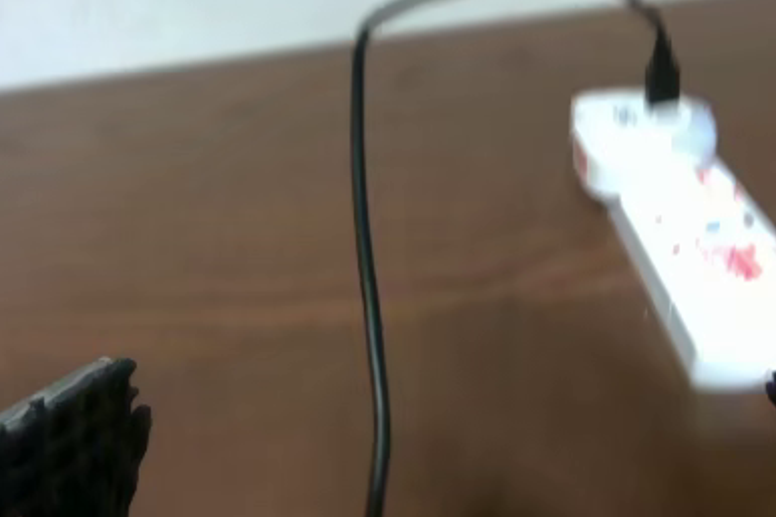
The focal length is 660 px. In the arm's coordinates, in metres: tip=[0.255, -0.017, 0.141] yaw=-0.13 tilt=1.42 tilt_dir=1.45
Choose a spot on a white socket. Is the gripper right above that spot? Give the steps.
White socket: at (708, 246)
Spot straight below the gripper: below the picture
Offset right in the picture: about 0.107 m
Offset up in the picture: about 0.168 m
Picture right, in the arm's axes = (cos(yaw), sin(yaw)) = (cos(-0.13), sin(-0.13)) = (0.992, -0.130)
Picture up, in the arm's axes = (-sin(yaw), cos(yaw)) = (0.130, 0.992)
Move = offset right * picture right + offset up * picture up = 0.107 * (0.992, -0.130) + 0.168 * (0.130, 0.992) = (0.128, 0.153) m
Goal = tip + move = (0.255, -0.017) + (0.128, 0.153) = (0.383, 0.136) m
Distance to move = sqrt(0.128^2 + 0.153^2) = 0.199 m
Lined up (within 0.02 m)? 0.199 >= 0.02, so no
